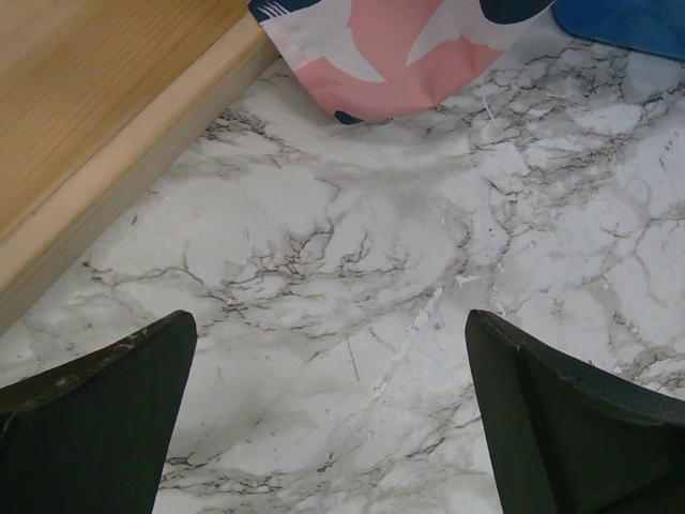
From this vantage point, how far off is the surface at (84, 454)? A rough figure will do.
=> 0.09 meters
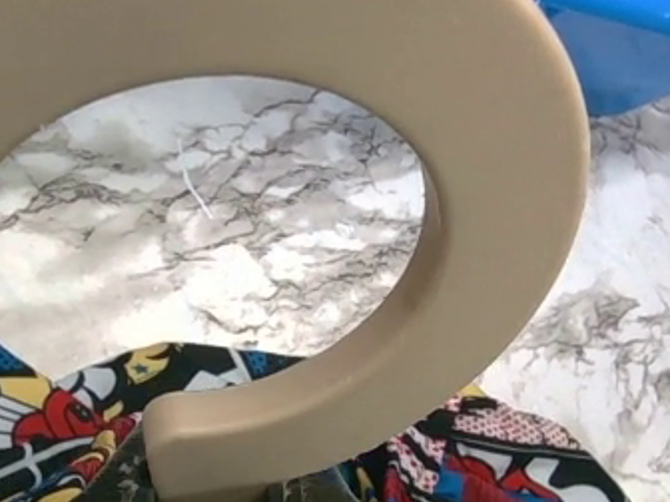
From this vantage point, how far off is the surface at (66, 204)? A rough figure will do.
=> 0.36 meters
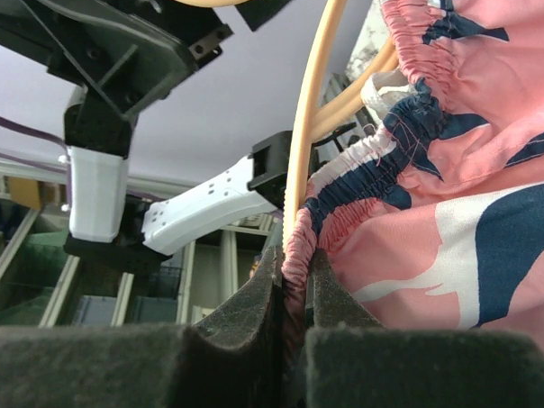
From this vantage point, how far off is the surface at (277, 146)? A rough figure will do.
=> 0.45 meters
